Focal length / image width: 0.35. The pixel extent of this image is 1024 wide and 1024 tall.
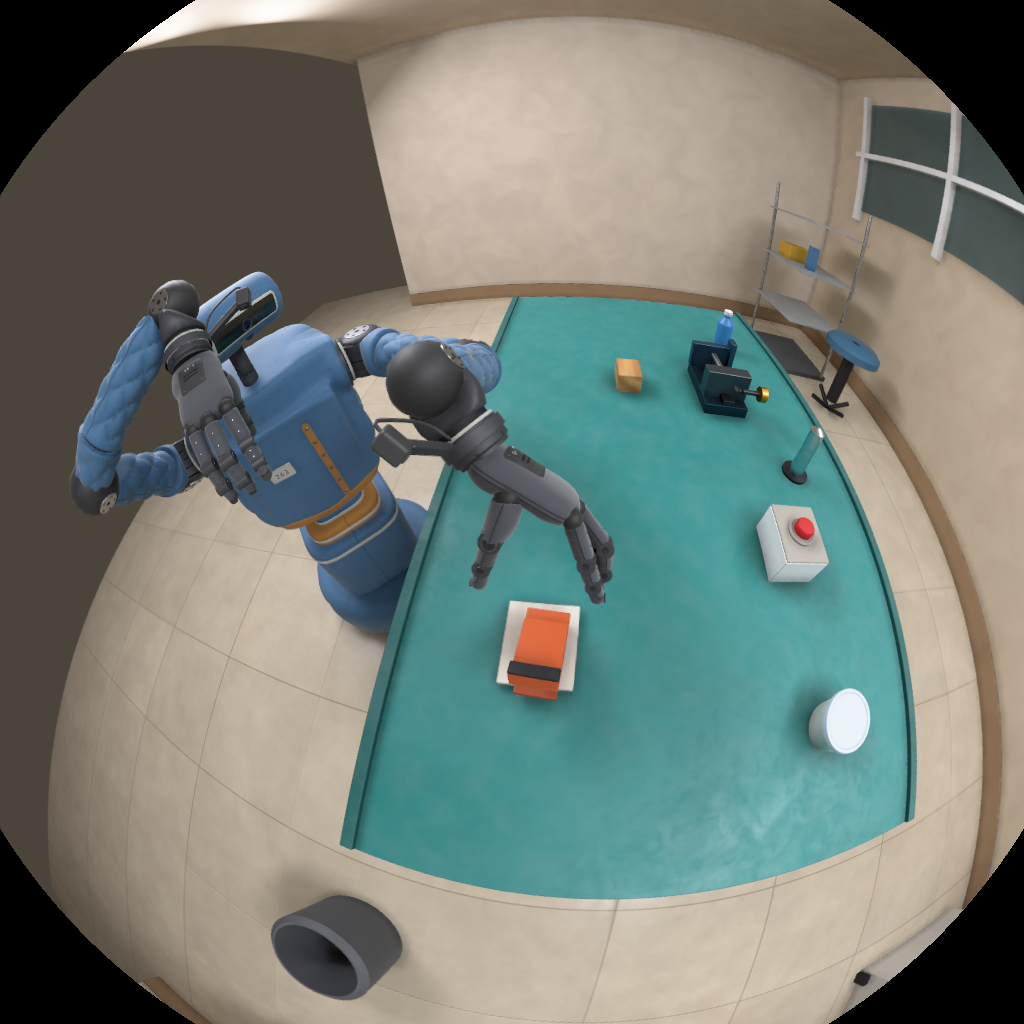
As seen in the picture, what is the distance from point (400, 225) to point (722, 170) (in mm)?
3096

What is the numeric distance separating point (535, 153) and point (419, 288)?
187.1cm

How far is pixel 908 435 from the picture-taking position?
4.734 ft

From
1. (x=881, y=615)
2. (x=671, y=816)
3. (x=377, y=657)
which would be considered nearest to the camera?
(x=671, y=816)

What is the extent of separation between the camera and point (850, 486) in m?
0.552

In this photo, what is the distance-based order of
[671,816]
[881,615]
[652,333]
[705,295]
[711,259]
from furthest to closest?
[705,295] → [711,259] → [652,333] → [881,615] → [671,816]

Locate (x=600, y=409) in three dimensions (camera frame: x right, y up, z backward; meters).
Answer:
(0.194, 0.225, -0.760)

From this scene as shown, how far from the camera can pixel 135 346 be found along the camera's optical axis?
8.71 inches

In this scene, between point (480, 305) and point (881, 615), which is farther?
point (480, 305)

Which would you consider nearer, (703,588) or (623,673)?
(623,673)

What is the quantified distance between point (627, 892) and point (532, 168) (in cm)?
395.7

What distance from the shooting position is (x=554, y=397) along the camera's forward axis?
31.48 inches

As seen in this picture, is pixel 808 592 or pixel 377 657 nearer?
pixel 808 592

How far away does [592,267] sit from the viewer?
2893 mm

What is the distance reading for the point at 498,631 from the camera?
0.491 m

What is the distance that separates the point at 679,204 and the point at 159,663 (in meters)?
5.109

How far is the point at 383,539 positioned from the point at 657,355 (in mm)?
988

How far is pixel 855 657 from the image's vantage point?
367 mm

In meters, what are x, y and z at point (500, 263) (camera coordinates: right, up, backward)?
(-0.113, 2.447, -2.997)

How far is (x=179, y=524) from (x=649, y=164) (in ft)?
15.526

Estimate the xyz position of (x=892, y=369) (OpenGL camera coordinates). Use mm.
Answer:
(2916, 1092, -1510)

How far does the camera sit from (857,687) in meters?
0.338

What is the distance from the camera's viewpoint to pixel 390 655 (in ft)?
1.544
